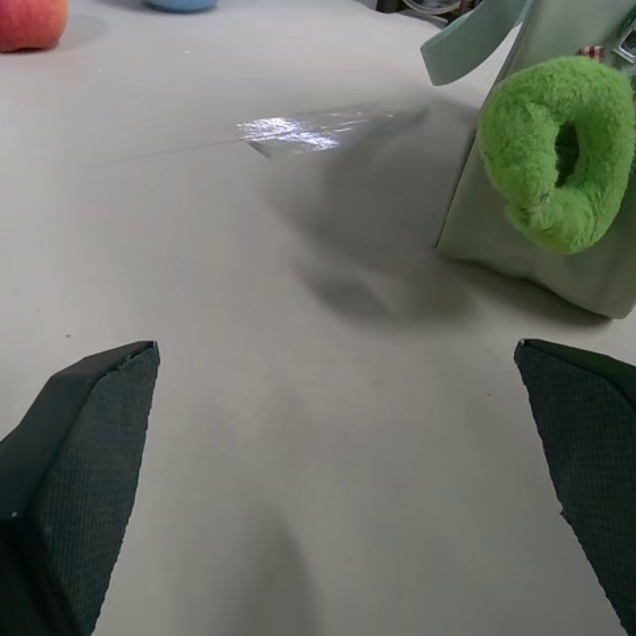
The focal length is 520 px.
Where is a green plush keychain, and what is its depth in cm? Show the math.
Location: (571, 105)
Edge pixels: (557, 58), (557, 252)
Span in pixels = 252 - 58 = 194 px
Actual span ≈ 6.5 cm
Depth = focal length · actual span / span in pixels = 520 · 6.5 / 194 = 17.4 cm
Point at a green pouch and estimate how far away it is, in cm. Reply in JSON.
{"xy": [603, 278], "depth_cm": 21.8}
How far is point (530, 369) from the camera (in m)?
0.098
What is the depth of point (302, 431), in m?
0.174
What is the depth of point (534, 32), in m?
0.190
